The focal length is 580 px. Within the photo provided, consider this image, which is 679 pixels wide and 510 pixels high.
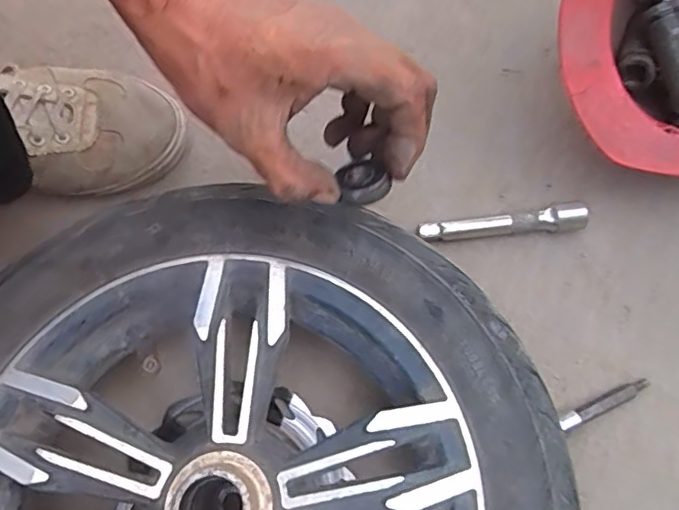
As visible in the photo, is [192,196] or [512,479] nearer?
[512,479]

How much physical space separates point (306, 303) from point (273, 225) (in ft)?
0.168

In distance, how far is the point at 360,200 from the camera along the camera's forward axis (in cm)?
30.3

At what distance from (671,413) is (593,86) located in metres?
0.228

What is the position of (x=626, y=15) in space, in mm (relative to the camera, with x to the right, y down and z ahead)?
(239, -199, 482)

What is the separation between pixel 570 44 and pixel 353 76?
201 millimetres

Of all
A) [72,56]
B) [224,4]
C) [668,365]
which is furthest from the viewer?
[72,56]

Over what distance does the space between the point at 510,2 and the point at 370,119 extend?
27.5cm

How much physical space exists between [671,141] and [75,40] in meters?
0.479

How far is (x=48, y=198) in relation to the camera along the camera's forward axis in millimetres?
446

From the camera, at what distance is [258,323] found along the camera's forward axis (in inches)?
13.26

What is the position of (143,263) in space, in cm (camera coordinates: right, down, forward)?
(-11.5, 0.5, 34.6)

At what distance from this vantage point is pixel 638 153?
0.394m

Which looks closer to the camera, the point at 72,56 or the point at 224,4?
the point at 224,4

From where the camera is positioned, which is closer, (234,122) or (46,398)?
(234,122)

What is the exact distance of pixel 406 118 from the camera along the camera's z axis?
0.929 feet

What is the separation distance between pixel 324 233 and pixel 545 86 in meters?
0.251

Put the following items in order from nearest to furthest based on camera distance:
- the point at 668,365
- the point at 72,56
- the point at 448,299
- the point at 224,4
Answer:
the point at 224,4 → the point at 448,299 → the point at 668,365 → the point at 72,56

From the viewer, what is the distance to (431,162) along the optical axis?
1.527 ft

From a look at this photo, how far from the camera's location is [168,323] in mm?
362

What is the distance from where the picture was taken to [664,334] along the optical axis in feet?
1.371

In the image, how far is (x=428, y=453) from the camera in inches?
13.12

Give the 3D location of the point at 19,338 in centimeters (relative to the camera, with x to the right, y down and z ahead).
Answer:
(-18.0, 4.7, 33.0)
